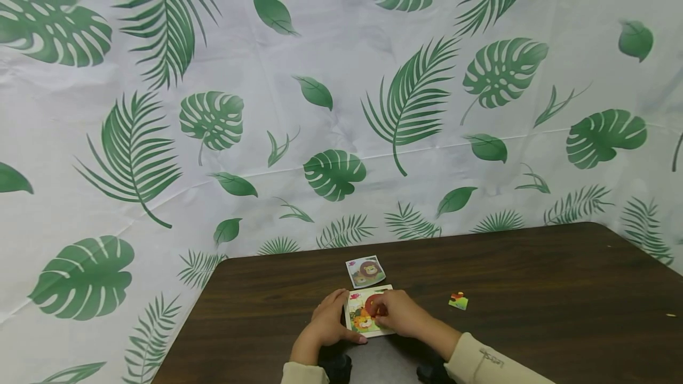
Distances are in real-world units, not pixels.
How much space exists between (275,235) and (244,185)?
175 millimetres

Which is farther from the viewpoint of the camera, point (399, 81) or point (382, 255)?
point (382, 255)

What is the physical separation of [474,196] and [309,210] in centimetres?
41.8

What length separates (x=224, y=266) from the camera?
2.295 feet

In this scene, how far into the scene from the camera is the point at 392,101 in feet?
1.738

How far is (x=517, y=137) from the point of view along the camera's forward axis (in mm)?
568

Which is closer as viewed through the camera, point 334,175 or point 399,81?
point 399,81

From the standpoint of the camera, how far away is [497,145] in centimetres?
57.5

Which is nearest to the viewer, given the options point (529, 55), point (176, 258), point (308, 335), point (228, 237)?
point (308, 335)

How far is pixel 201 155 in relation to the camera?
1.902 ft

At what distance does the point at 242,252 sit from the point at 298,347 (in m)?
0.393

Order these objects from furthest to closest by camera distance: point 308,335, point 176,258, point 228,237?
1. point 228,237
2. point 176,258
3. point 308,335

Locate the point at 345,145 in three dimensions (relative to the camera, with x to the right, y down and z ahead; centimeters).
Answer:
(1.6, -12.0, 57.7)

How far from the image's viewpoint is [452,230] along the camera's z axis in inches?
27.04

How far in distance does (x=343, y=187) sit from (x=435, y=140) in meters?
0.243

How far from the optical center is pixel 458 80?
0.512 meters

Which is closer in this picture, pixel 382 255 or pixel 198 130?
pixel 198 130

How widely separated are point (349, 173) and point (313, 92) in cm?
21.2

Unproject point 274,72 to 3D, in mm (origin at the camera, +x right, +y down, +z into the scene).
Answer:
(-125, -261, 497)

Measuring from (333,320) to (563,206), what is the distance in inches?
25.87

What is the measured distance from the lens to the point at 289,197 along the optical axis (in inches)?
25.11

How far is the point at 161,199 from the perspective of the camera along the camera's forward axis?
535mm

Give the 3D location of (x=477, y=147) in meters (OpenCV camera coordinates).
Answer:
(0.317, -0.115, 0.579)
